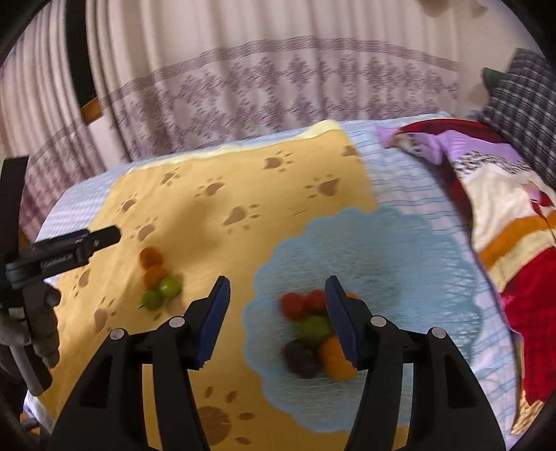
Can I get the width of the small red fruit at (292, 303) (centimeters)?
2.4

Depth of the small red fruit at (292, 303) from the viewer (centimeters)?
19.0

